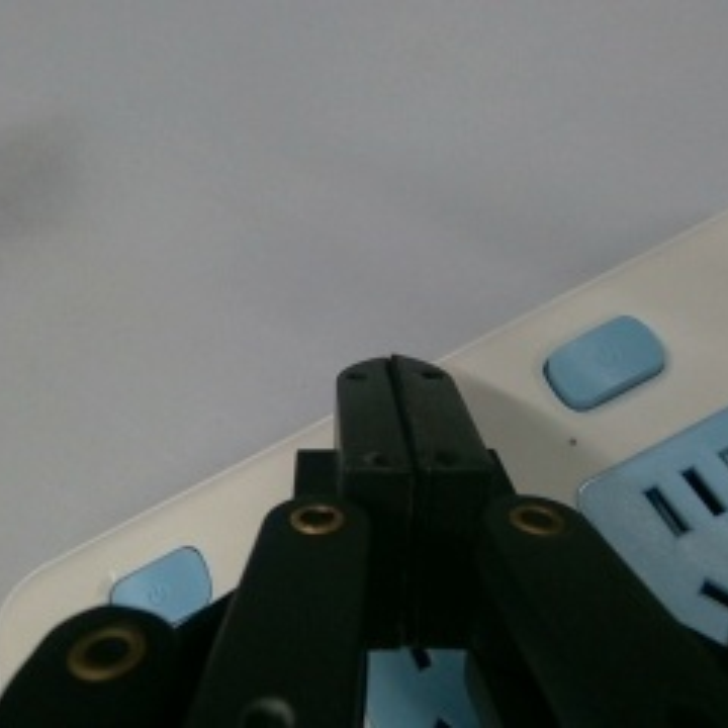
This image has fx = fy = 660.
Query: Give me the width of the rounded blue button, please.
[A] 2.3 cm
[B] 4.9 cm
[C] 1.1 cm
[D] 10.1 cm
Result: [C]
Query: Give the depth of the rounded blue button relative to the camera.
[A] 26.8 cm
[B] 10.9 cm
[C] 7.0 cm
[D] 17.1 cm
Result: [B]
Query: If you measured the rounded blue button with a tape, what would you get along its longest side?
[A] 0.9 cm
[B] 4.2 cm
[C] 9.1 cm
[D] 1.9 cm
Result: [D]
